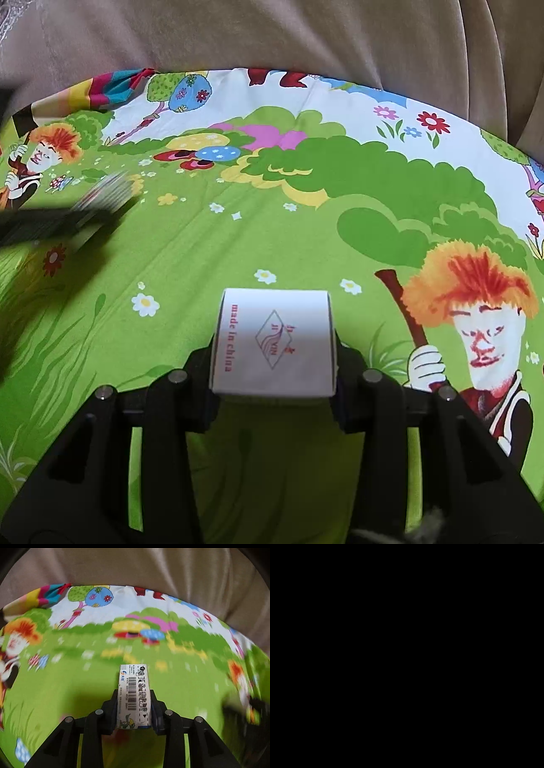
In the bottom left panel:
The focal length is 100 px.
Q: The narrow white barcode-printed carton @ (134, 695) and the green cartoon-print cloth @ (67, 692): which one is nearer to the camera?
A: The narrow white barcode-printed carton.
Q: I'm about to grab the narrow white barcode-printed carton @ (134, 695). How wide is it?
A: 3.2 centimetres.
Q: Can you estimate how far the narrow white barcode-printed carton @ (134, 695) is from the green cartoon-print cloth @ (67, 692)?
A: 9.5 centimetres.
